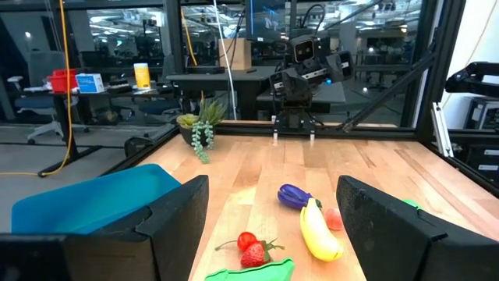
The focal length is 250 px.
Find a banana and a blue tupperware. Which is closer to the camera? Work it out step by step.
Banana: at (323, 244), depth ≈ 28.9 cm
Blue tupperware: at (75, 209), depth ≈ 36.8 cm
Comparison: 28.9 < 36.8
Closer to the camera: banana
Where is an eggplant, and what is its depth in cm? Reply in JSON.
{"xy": [293, 197], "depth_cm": 40.1}
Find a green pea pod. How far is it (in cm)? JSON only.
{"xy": [274, 268], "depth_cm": 25.9}
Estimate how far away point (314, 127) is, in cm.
74.3
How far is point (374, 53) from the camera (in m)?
3.375
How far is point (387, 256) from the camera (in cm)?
7.4
